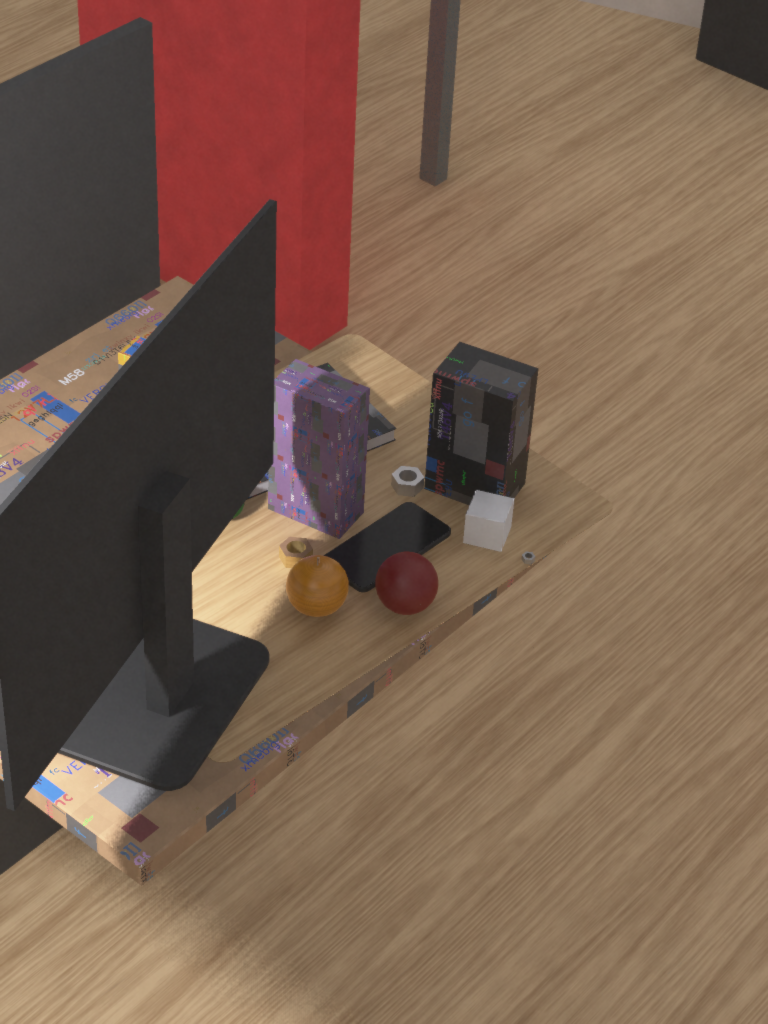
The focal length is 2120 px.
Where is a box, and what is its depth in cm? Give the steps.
Location: (319, 448)
Opposite edges: (274, 446), (366, 452)
Span in pixels = √((366 − 274)² + (452 − 446)²) = 92 px
True span ≈ 10.1 cm
Distance from the camera = focal length × true span ÷ span in pixels = 2120 × 10.1 ÷ 92 = 232.7 cm
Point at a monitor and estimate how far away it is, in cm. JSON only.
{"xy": [141, 543], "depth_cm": 196.5}
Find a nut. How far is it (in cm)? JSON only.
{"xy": [294, 547], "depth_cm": 230.8}
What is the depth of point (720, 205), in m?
4.558
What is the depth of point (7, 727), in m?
1.814
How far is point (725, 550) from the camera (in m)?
3.722
